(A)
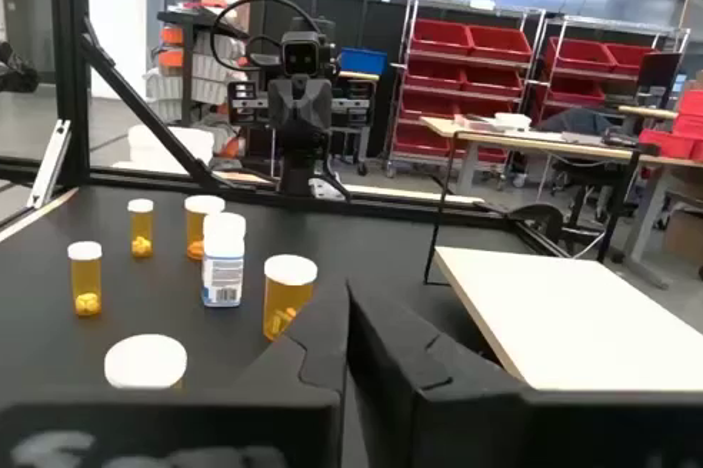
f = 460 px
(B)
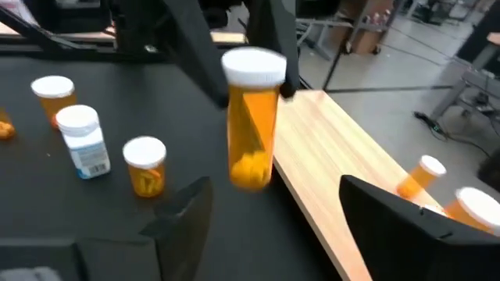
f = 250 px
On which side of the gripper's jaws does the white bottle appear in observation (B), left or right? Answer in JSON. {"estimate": "left"}
